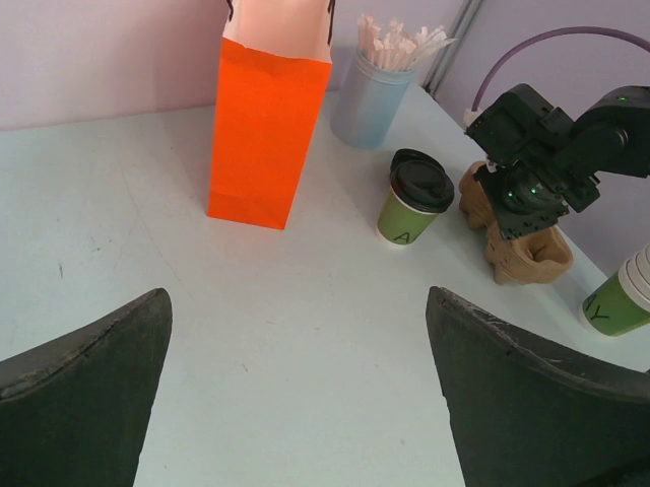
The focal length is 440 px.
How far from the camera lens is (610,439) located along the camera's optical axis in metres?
0.062

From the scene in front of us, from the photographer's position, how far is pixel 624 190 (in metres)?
0.771

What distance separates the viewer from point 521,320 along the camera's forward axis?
2.133 ft

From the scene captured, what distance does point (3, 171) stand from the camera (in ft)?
1.847

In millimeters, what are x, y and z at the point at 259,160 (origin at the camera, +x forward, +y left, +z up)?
(526, 80, 100)

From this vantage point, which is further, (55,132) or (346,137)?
(346,137)

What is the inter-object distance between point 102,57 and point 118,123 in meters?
0.103

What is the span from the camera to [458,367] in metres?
0.120

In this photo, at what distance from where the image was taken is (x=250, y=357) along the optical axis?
0.503 metres

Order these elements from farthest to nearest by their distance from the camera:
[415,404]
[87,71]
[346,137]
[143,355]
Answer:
[346,137] → [87,71] → [415,404] → [143,355]

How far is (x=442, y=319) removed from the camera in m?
0.134

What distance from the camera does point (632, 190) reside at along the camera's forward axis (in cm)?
76.1

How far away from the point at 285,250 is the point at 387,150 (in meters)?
0.320

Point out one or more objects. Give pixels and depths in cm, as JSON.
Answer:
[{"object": "counter", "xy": [23, 224], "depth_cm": 52.6}]

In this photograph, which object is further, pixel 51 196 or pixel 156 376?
pixel 51 196

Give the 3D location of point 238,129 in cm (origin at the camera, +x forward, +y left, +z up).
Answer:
(49.2, 9.9, 13.0)

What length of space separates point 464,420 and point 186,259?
494mm

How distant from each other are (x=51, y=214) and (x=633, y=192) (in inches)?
35.55
